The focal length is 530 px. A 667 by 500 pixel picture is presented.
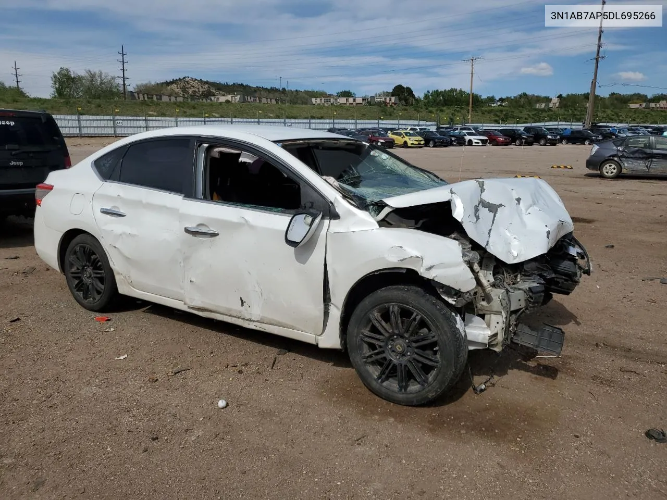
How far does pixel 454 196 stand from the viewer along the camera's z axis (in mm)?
3490

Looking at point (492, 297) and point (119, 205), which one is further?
point (119, 205)

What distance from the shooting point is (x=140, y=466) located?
9.58 feet

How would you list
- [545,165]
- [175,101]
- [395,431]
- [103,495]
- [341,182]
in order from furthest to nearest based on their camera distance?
[175,101] → [545,165] → [341,182] → [395,431] → [103,495]

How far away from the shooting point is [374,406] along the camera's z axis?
3.51 m

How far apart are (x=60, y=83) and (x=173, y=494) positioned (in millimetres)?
85752

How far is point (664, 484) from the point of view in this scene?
2.74m

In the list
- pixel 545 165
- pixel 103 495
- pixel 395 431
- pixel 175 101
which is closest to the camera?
pixel 103 495

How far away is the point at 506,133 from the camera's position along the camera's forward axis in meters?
47.4

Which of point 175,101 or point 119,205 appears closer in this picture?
point 119,205

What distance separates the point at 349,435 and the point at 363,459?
9.7 inches

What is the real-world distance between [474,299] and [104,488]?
2.37m

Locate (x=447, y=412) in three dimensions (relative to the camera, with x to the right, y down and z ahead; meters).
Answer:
(0.74, 1.05, 3.44)

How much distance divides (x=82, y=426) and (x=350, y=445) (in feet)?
5.44

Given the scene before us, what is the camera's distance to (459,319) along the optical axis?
3.32 m

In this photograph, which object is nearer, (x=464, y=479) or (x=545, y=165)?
(x=464, y=479)

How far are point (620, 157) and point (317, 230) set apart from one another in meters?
16.7

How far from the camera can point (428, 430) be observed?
3242mm

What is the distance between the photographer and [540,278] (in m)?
3.70

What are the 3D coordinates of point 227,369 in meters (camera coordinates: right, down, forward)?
(-0.80, 0.90, 4.01)

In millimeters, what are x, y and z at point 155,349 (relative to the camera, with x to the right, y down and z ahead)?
(-1458, 813, 4359)

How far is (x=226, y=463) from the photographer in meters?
2.95

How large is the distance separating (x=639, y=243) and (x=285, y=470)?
23.2ft
